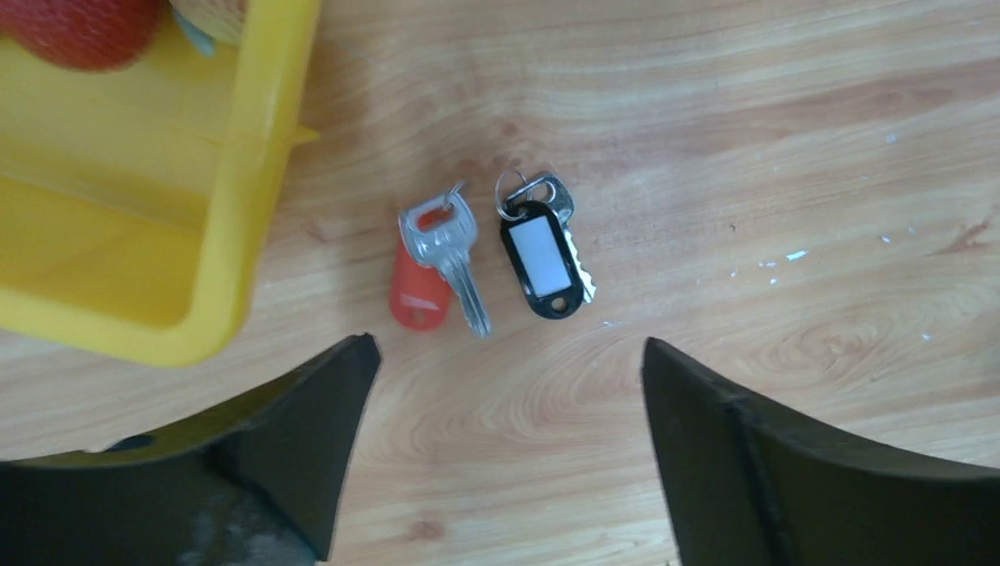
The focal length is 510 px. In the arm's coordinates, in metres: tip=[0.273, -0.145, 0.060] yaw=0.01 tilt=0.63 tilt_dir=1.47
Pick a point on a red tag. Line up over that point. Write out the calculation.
Red tag: at (422, 289)
Spot straight below the gripper: (494, 298)
Gap right in the picture ≈ -0.025 m
Gap up in the picture ≈ 0.010 m
Picture right, in the arm's axes = (cos(yaw), sin(yaw)) = (cos(0.01), sin(0.01)) = (1.000, 0.010)
Picture up, in the arm's axes = (-sin(yaw), cos(yaw)) = (-0.010, 1.000)
Move = gap right * picture right + gap up * picture up = -0.025 * (1.000, 0.010) + 0.010 * (-0.010, 1.000) = (-0.025, 0.010) m
Target = tip + move = (0.273, -0.145) + (-0.025, 0.010) = (0.248, -0.135) m
Distance to move = sqrt((-0.025)^2 + 0.010^2) = 0.027 m
Already lined up (within 0.02 m)? 0.027 >= 0.02, so no
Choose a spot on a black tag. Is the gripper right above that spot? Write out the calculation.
Black tag: at (544, 255)
Spot straight below the gripper: (494, 298)
Gap right in the picture ≈ 0.018 m
Gap up in the picture ≈ 0.018 m
Picture right, in the arm's axes = (cos(yaw), sin(yaw)) = (cos(0.01), sin(0.01)) = (1.000, 0.010)
Picture up, in the arm's axes = (-sin(yaw), cos(yaw)) = (-0.010, 1.000)
Move = gap right * picture right + gap up * picture up = 0.018 * (1.000, 0.010) + 0.018 * (-0.010, 1.000) = (0.018, 0.018) m
Target = tip + move = (0.273, -0.145) + (0.018, 0.018) = (0.291, -0.127) m
Distance to move = sqrt(0.018^2 + 0.018^2) = 0.025 m
Lined up (within 0.02 m)? 0.025 >= 0.02, so no
